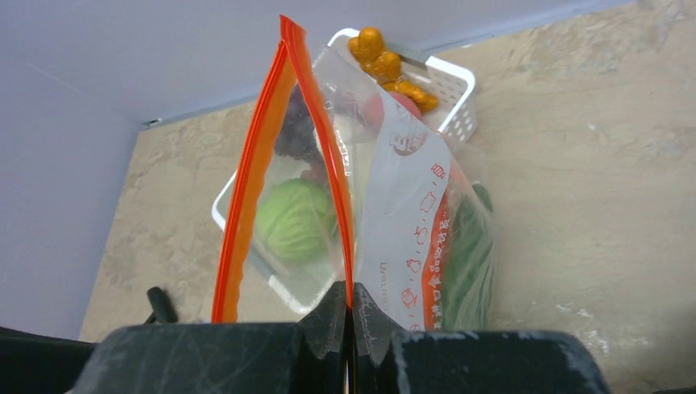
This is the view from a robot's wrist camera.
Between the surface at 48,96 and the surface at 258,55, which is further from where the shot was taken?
The surface at 48,96.
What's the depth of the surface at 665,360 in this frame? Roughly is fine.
28 cm.
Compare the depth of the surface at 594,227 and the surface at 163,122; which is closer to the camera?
The surface at 594,227.
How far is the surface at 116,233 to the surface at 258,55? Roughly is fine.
45 cm.
